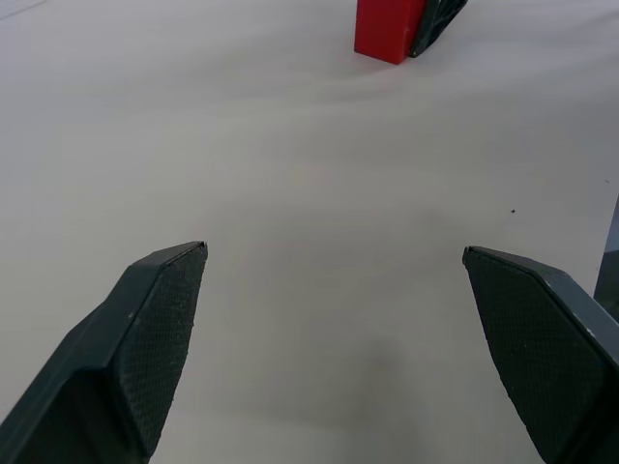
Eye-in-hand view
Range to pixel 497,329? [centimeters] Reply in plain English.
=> The estimated depth of pixel 497,329 from the camera is 8.3 centimeters.
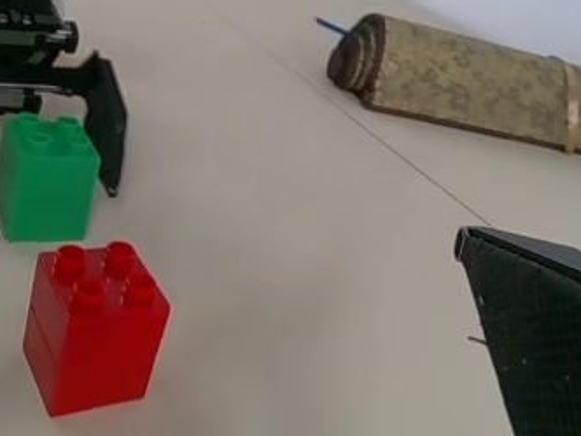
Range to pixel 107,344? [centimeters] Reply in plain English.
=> The estimated depth of pixel 107,344 from the camera is 19.1 centimeters.
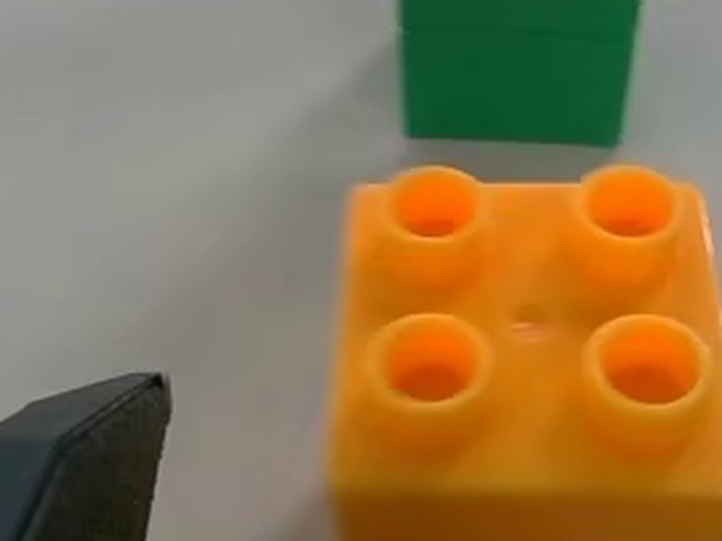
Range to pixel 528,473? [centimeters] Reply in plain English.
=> The estimated depth of pixel 528,473 from the camera is 7.7 centimeters.
